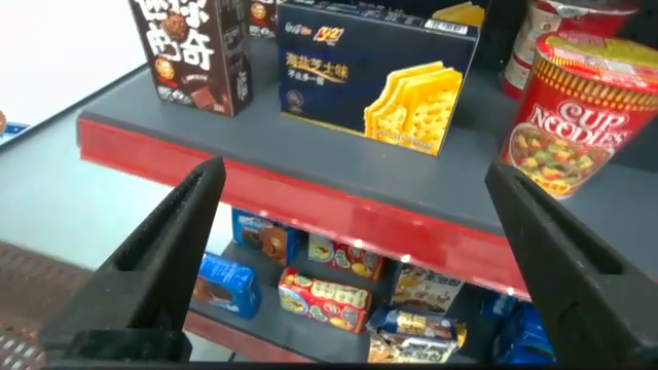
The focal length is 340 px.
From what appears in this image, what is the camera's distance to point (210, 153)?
0.32 metres

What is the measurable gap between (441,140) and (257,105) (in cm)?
19.6

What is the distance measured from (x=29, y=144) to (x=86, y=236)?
2.829 ft

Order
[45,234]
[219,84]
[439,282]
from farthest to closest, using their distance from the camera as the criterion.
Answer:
[45,234], [439,282], [219,84]

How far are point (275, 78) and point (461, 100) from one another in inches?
8.65

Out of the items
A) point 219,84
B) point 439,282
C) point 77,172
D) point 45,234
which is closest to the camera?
point 219,84

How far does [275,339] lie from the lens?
2.082 ft

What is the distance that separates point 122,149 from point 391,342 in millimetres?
446

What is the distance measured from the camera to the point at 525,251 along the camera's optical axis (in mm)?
101

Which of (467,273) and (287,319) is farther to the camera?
(287,319)

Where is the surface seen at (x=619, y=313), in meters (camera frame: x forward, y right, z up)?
(0.068, 0.059, -0.025)

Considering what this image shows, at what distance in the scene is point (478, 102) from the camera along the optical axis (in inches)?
15.17

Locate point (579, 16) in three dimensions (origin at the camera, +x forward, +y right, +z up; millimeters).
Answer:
(307, 230, 160)

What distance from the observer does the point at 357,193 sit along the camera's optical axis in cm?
28.1

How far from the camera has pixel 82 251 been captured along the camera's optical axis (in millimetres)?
1455

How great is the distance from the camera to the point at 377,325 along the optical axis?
0.51m

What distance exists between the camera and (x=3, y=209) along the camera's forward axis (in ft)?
5.21

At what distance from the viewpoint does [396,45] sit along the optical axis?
257mm

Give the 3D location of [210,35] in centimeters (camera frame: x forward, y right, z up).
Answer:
(29.2, -10.4, 13.5)

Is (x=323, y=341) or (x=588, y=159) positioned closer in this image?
(x=588, y=159)

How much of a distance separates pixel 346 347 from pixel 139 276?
0.62 meters

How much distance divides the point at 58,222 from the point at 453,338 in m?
1.86
